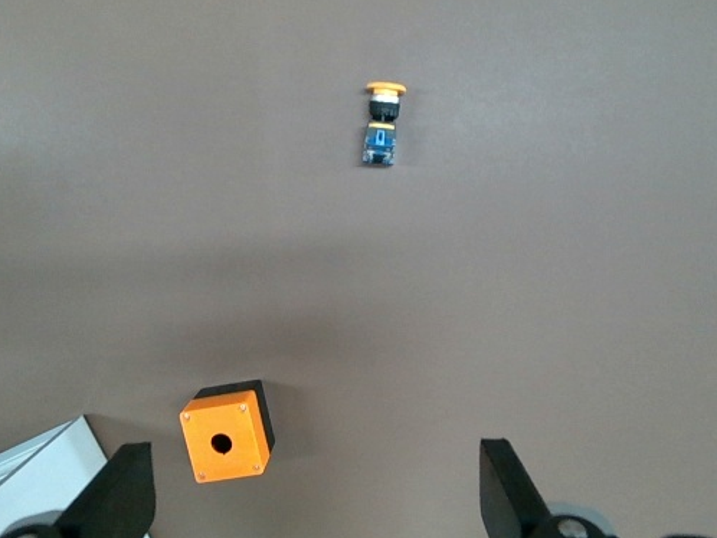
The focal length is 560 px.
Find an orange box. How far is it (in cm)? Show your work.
Location: (228, 430)
Edges: (218, 391), (236, 477)
Span in the image = √((236 − 218)² + (477 − 391)²) = 88 px
Actual span ≈ 8.7 cm
Distance = focal length × actual span / span in the image = 560 × 8.7 / 88 = 55.4 cm
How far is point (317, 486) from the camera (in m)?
0.621
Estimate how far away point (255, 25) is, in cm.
55.3
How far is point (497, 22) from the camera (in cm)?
53.8
